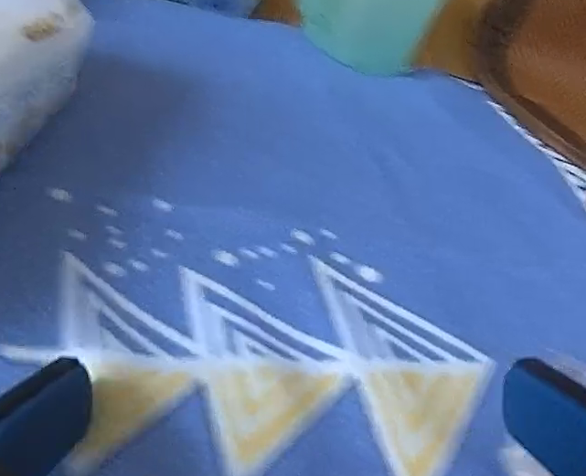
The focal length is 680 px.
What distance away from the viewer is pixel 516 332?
0.228 meters

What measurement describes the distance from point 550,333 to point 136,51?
0.216 meters

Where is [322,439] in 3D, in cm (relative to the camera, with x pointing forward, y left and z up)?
(16.3, -0.7, -5.0)

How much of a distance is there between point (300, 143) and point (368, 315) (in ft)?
0.325

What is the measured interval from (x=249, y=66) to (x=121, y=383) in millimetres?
218

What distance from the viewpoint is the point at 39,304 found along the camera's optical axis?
0.162m

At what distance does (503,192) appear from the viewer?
313mm

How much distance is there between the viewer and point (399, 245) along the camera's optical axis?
0.246m

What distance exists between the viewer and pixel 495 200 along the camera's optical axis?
30.6cm

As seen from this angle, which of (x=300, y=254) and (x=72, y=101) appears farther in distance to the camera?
(x=72, y=101)

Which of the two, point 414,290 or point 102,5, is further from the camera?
point 102,5

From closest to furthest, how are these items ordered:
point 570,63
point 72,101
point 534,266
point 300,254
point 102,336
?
point 102,336 < point 300,254 < point 72,101 < point 534,266 < point 570,63

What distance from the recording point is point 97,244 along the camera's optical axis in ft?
0.616

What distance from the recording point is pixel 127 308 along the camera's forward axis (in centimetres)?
17.3

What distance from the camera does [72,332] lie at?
160mm

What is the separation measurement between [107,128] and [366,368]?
12.5cm

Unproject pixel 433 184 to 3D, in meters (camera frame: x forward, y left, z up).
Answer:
(0.295, -0.062, 0.024)

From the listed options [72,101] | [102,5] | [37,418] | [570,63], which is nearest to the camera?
[37,418]

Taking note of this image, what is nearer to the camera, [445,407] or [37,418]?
[37,418]

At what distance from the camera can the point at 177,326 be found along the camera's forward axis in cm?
17.6

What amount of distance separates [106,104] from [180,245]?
8.1 cm

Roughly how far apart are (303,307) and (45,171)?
91 millimetres

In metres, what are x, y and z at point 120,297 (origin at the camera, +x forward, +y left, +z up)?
(0.175, 0.045, -0.016)
